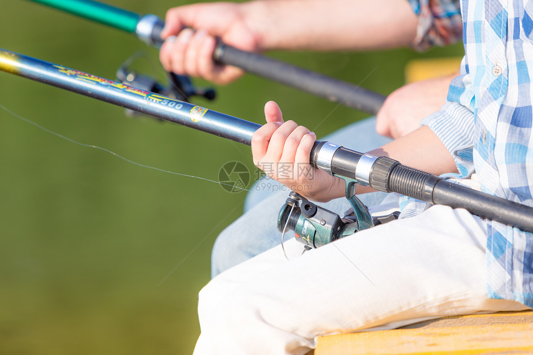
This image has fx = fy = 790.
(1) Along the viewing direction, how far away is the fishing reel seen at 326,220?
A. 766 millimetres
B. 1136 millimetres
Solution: A.
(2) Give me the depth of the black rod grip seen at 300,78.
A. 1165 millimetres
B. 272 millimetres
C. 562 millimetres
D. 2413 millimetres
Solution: A.
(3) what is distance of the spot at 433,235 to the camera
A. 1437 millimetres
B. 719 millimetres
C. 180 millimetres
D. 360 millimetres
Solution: B.
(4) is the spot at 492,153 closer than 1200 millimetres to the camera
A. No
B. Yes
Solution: B.
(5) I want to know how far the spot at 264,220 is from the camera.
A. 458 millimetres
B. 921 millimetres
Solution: B.
